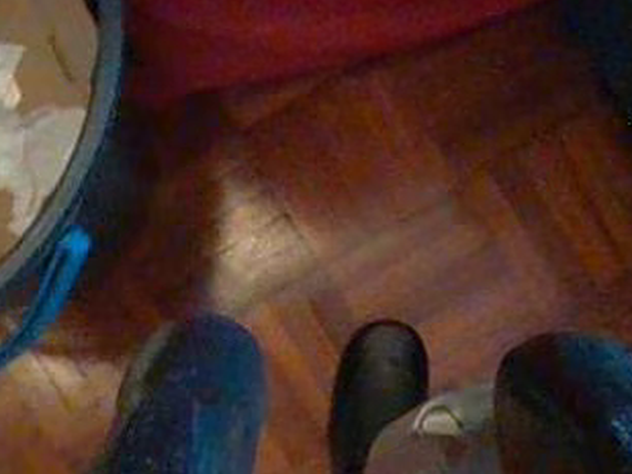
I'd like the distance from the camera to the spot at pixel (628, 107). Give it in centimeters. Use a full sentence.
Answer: Looking through the camera, the spot at pixel (628, 107) is about 61.6cm away.
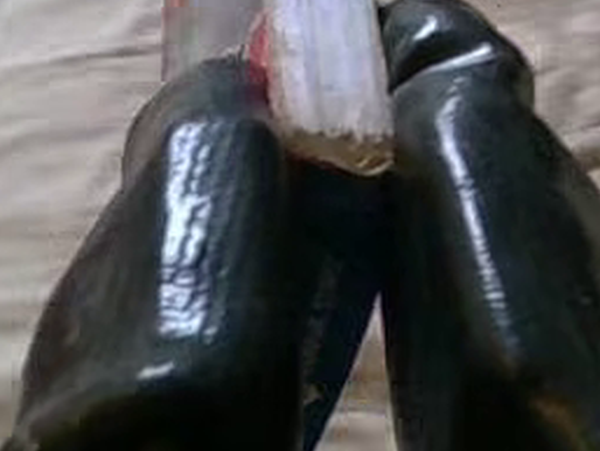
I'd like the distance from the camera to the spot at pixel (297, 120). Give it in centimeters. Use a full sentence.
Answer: Looking through the camera, the spot at pixel (297, 120) is about 7.2cm away.
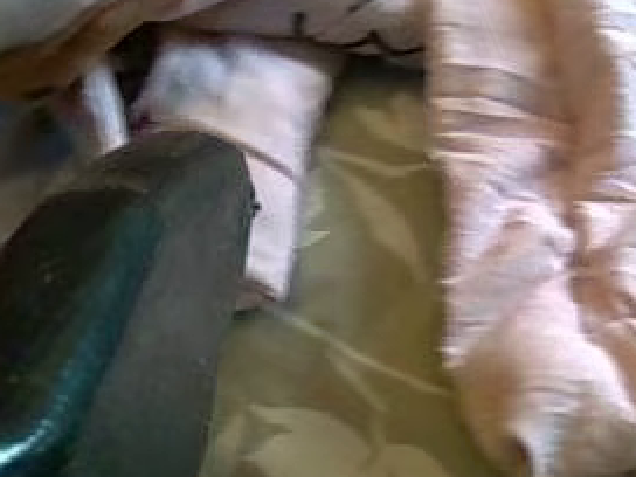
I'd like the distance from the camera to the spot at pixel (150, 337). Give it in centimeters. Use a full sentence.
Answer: Looking through the camera, the spot at pixel (150, 337) is about 7.2cm away.
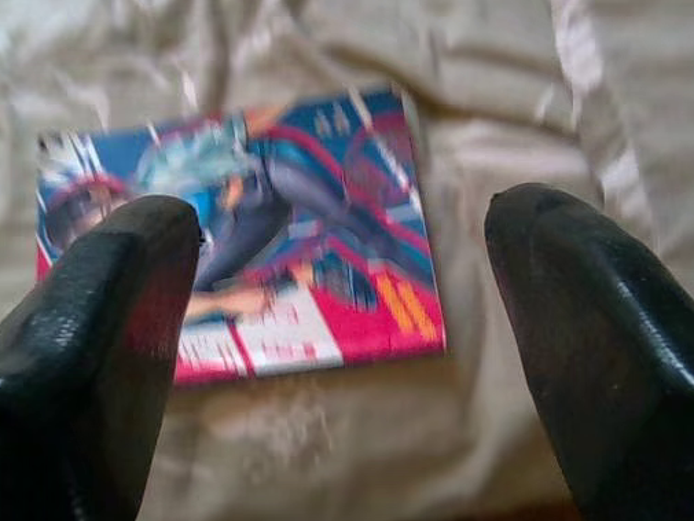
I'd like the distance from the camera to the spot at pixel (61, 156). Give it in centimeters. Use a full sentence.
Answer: Looking through the camera, the spot at pixel (61, 156) is about 30.5cm away.
